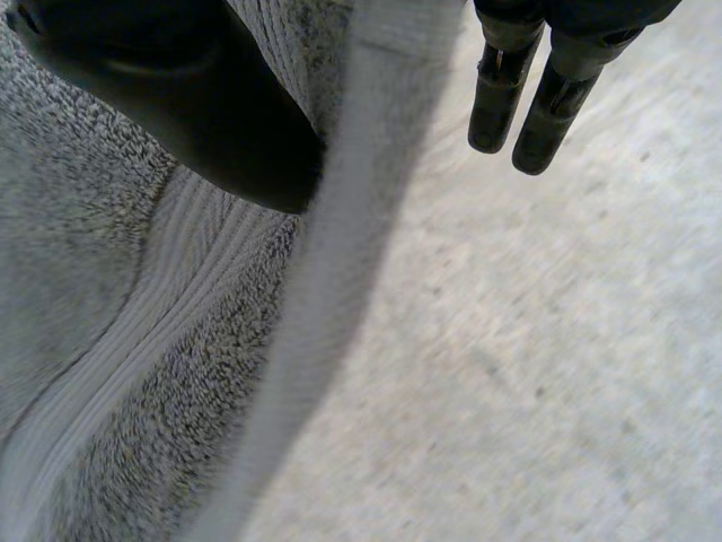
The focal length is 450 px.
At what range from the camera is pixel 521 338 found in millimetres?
578

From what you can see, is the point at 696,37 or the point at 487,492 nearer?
the point at 487,492

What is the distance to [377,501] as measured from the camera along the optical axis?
531 millimetres

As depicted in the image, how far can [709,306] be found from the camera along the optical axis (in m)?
0.566

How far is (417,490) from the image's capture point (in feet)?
1.745

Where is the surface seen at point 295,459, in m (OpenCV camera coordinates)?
(-0.078, 0.240, 0.556)

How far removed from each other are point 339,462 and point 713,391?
46.6cm

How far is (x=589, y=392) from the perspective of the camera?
21.66 inches

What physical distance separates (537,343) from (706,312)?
21.9 cm

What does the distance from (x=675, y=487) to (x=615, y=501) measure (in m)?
0.071

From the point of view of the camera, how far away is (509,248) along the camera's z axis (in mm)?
616

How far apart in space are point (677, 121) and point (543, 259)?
302 millimetres

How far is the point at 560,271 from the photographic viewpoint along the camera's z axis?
59.9 centimetres

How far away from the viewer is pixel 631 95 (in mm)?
670

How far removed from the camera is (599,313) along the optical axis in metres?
0.578

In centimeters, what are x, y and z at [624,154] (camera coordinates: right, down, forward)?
(38.9, -16.5, 64.2)

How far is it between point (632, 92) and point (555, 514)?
60.7 cm

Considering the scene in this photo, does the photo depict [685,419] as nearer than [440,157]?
Yes

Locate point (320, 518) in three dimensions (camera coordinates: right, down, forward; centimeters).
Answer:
(-4.3, 30.1, 53.0)

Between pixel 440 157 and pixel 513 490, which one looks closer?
pixel 513 490

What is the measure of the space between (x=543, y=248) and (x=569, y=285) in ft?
0.194
